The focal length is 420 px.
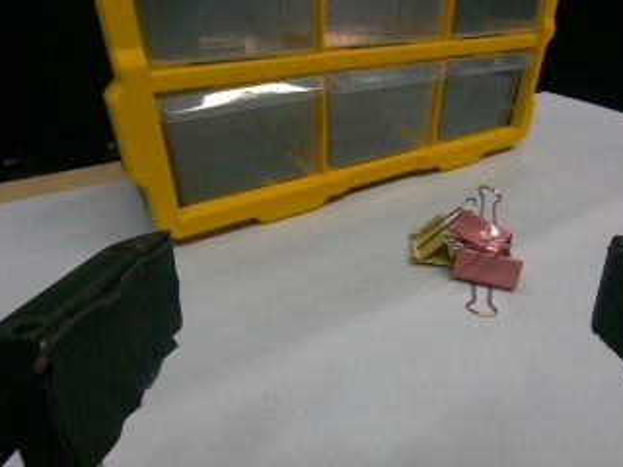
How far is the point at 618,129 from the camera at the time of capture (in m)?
0.512

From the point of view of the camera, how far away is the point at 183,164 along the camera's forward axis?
0.297 meters

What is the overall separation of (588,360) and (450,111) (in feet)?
0.854

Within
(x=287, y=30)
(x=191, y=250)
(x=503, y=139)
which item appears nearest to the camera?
(x=287, y=30)

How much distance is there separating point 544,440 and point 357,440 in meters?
0.084

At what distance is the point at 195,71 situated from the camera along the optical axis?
0.868ft

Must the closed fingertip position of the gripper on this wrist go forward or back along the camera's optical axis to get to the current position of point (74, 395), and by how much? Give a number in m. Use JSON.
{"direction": "back", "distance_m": 0.049}

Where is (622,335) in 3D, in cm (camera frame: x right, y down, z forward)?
(6.1, 2.0, 7.8)

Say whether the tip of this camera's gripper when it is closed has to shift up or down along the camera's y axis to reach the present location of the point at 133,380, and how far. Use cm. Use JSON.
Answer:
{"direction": "down", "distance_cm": 1.8}

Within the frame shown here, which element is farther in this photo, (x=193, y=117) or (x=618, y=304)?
(x=193, y=117)

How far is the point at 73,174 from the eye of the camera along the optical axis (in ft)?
1.451

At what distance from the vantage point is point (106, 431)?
0.069 meters

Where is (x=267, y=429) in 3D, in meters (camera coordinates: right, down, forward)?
(-0.019, 0.088, 0.192)

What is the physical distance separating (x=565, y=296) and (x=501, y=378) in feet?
0.291

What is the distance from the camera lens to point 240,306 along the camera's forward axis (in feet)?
0.854

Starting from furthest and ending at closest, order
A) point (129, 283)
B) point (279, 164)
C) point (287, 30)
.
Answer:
point (279, 164), point (287, 30), point (129, 283)

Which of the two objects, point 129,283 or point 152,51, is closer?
point 129,283

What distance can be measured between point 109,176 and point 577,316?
0.417 metres

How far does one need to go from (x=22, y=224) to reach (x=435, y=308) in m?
0.313

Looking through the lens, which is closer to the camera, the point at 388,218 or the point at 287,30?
the point at 287,30

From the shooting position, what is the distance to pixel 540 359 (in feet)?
0.717

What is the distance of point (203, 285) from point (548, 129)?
1.541 feet

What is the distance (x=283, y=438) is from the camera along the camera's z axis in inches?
7.41

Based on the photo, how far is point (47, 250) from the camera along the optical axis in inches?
12.31

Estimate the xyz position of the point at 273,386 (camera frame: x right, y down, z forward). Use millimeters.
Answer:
(-18, 76, 212)

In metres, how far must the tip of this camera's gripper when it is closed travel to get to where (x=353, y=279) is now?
0.168

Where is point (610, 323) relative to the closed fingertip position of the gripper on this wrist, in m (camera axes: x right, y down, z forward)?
(0.042, 0.011, -0.032)
